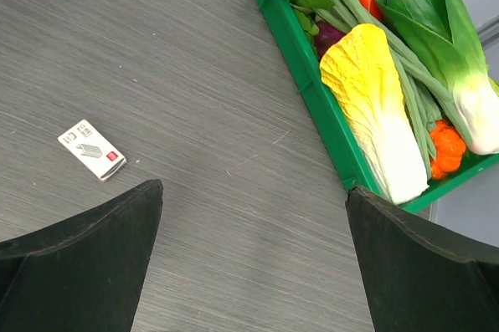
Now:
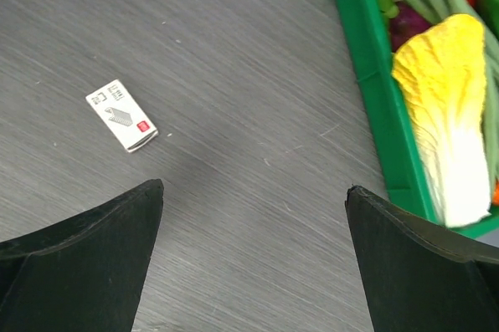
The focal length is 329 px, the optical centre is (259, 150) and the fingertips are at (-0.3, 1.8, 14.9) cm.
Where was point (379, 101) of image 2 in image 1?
[319, 105]
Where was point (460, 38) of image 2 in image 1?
[367, 42]
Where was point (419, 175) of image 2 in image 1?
[360, 162]
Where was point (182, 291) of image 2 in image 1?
[167, 299]
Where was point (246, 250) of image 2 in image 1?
[221, 253]
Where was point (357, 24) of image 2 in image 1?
[288, 44]
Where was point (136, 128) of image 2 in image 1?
[106, 159]
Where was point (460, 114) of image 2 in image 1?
[383, 105]
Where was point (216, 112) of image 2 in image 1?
[177, 136]
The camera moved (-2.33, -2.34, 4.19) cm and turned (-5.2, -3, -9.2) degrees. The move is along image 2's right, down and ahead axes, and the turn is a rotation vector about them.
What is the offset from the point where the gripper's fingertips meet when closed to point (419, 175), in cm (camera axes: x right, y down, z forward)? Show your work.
Same point in image 1: (360, 162)
Lens distortion: small
With the camera's turn undone = (360, 162) rotated by (5.2, 3, 9.2) degrees = (378, 150)
Parallax in x = 378 − 419 = -41 px
Pixels from centre = 378 − 259 = 119 px
Depth = (focal length × move right − pixels from centre × move ahead) / parallax = (329 × (-2.33) − 119 × 4.19) / (-41) = (-766.57 − 498.61) / (-41) = -1265.18 / (-41) = 30.9 cm
Right of the camera = (x − centre x) × depth / focal length = (419 − 259) × 30.9 / 329 = 15.0 cm
Down from the camera = (y − centre y) × depth / focal length = (175 − 150) × 30.9 / 329 = 2.3 cm
From the fingertips = (right, down, depth) − fingertips = (15.0, 2.3, 30.9) − (-0.3, 1.8, 14.9) = (15.3, 0.5, 16.0) cm
Would the fingertips close on that exact spot? no
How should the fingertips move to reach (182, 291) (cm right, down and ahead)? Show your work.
Same point in image 1: (167, 299)
Lens distortion: small
With the camera's turn undone = (167, 299) rotated by (5.2, 3, 9.2) degrees = (169, 248)
Parallax in y = 248 − 291 = -43 px
Pixels from centre = 248 − 150 = 98 px
Depth = (focal length × move down − pixels from centre × move ahead) / parallax = (329 × (-2.34) − 98 × 4.19) / (-43) = (-769.86 − 410.62) / (-43) = -1180.48 / (-43) = 27.5 cm
Right of the camera ≈ -6.4 cm
Down from the camera ≈ 11.9 cm
From the fingertips = (right, down, depth) − fingertips = (-6.4, 11.9, 27.5) − (-0.3, 1.8, 14.9) = (-6.1, 10.1, 12.6) cm
Would the fingertips close on that exact spot? no
